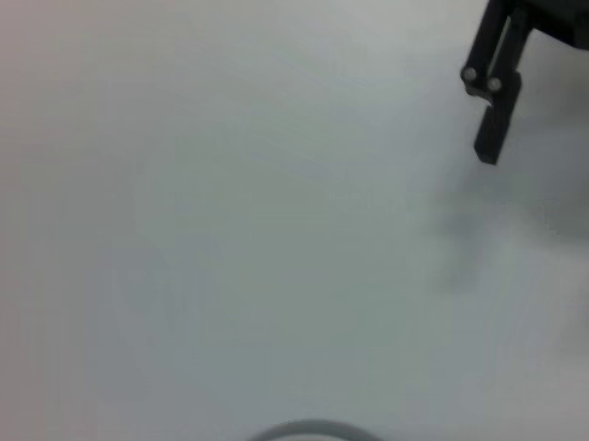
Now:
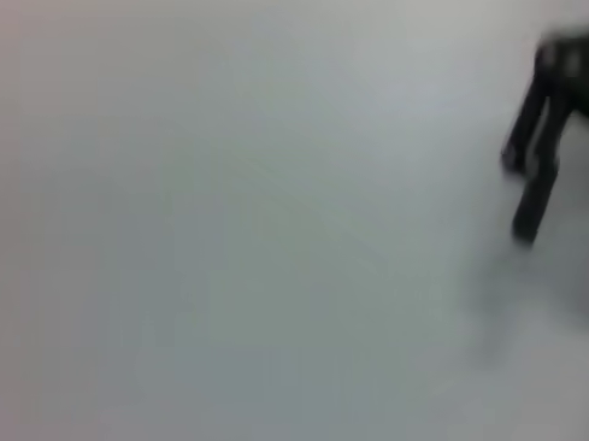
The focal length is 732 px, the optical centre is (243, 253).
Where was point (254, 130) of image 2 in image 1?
[224, 92]
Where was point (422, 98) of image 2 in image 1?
[393, 46]
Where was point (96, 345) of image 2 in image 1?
[80, 323]
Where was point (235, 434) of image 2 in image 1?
[225, 402]
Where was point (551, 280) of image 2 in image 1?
[533, 224]
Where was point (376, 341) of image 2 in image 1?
[360, 299]
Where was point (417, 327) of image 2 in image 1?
[400, 282]
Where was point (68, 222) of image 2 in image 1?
[40, 200]
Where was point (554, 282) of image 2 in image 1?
[536, 227]
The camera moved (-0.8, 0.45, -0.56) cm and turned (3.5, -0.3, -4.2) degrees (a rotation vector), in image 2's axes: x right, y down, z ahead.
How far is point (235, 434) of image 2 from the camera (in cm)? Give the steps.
Same point in image 1: (225, 402)
Lens distortion: small
Corrected for the turn = (225, 402) rotated by (-3.5, 0.3, 4.2) degrees = (216, 448)
Shift in x = 216 - 235 = -19 px
Pixels from centre = 216 - 243 = -27 px
Depth = (focal length * move right - pixels from centre * move ahead) / shift = (732 * (-0.8) - (-27) * (-0.56)) / (-19) = (-585.6 - 15.12) / (-19) = -600.72 / (-19) = 31.6 cm
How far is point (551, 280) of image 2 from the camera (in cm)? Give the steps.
Same point in image 1: (533, 224)
Lens distortion: small
Corrected for the turn = (533, 224) rotated by (-3.5, 0.3, 4.2) degrees = (537, 290)
Shift in x = 537 - 551 = -14 px
Pixels from centre = 537 - 243 = 294 px
Depth = (focal length * move right - pixels from centre * move ahead) / shift = (732 * (-0.8) - 294 * (-0.56)) / (-14) = (-585.6 - (-164.64)) / (-14) = -420.96 / (-14) = 30.1 cm
